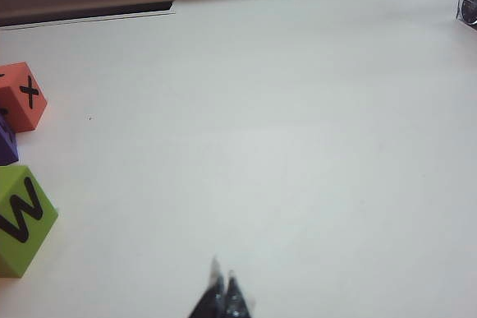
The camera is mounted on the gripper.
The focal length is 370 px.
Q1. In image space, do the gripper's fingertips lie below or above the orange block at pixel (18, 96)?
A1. The gripper's fingertips appear below the orange block at pixel (18, 96) in the photo.

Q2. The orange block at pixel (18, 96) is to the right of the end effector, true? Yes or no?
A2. no

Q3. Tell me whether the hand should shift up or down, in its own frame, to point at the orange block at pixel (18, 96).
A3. In the tool frame, pointing straight at the orange block at pixel (18, 96) requires the gripper to move down.

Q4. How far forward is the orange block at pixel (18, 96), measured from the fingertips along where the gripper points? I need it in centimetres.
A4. Looks like 25.5 centimetres.

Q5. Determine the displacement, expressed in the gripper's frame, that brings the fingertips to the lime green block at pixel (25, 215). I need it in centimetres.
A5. It's 14.4 centimetres left, 8.8 centimetres down and 11.5 centimetres forward in the gripper's frame.

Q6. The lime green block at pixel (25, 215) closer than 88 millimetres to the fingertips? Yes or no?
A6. no

